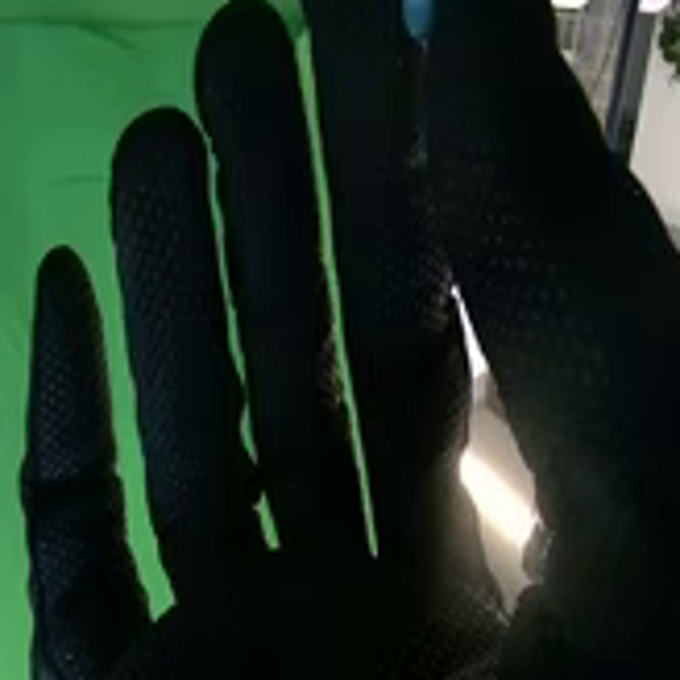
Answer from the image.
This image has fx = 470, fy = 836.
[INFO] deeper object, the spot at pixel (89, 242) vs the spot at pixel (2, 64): spot at pixel (89, 242)
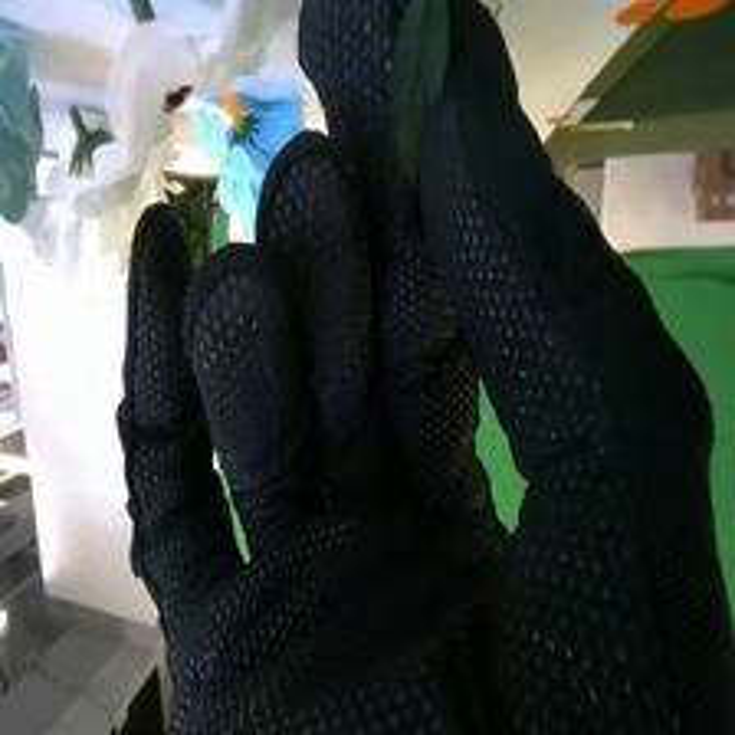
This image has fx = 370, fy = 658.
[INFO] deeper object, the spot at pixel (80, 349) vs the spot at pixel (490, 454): spot at pixel (80, 349)
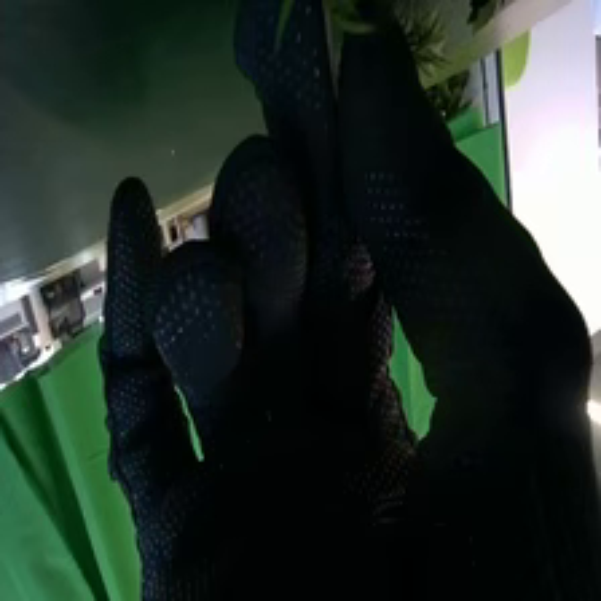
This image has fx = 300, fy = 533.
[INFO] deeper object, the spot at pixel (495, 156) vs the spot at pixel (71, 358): spot at pixel (495, 156)
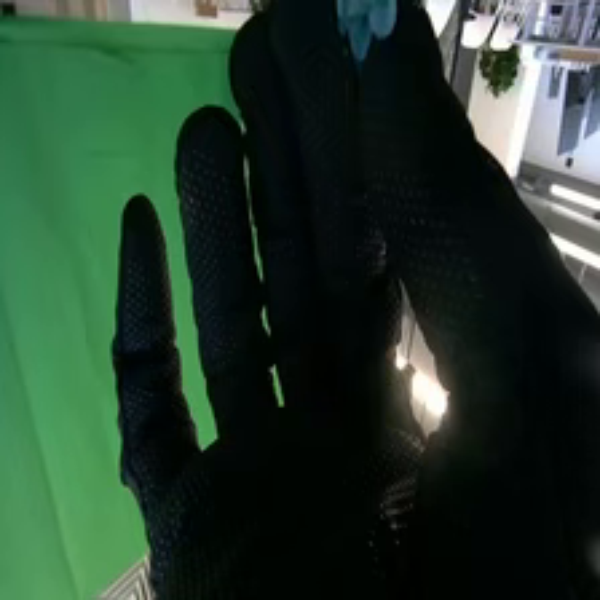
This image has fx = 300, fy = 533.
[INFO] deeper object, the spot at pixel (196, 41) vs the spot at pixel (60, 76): spot at pixel (196, 41)
